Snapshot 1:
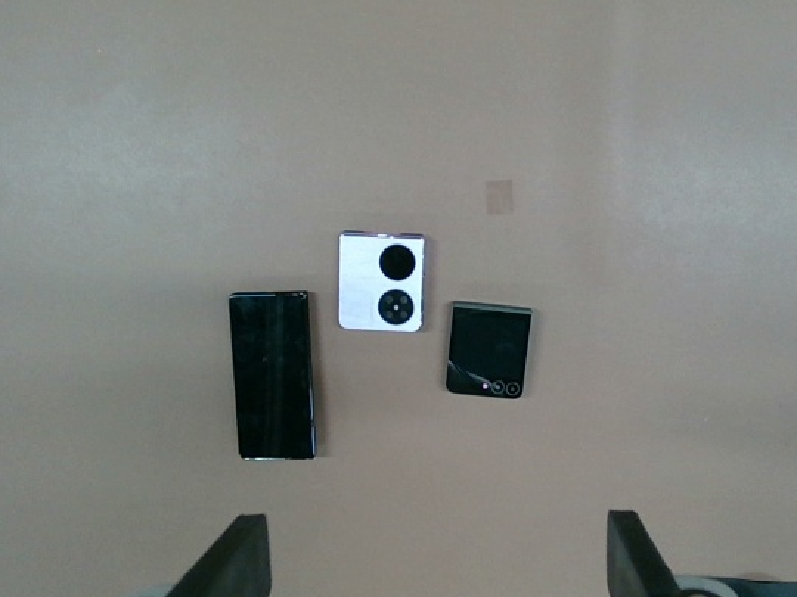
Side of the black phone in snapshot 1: left.
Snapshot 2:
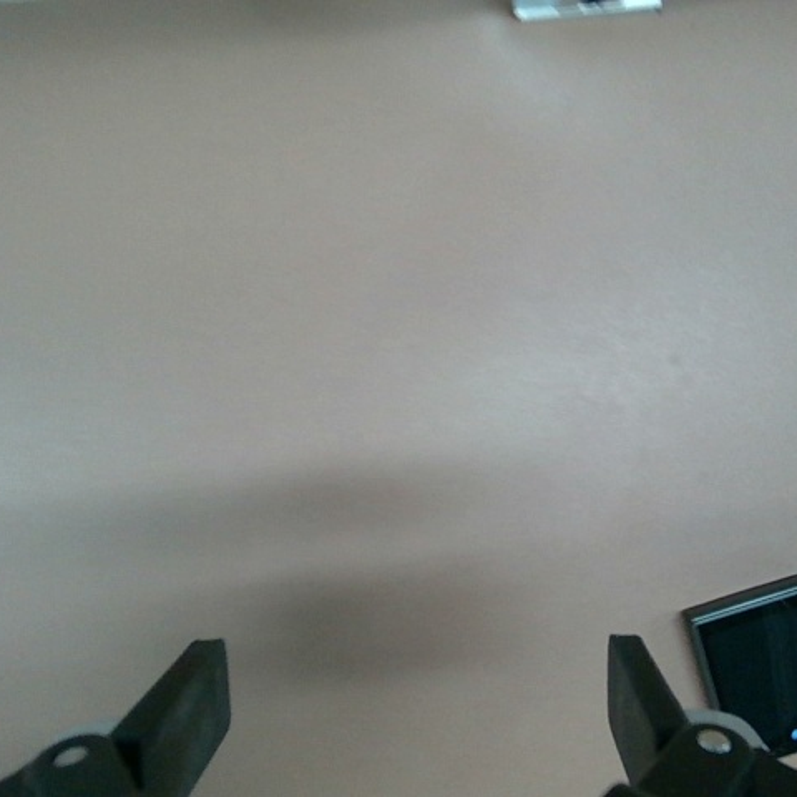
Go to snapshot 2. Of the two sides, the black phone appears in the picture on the right.
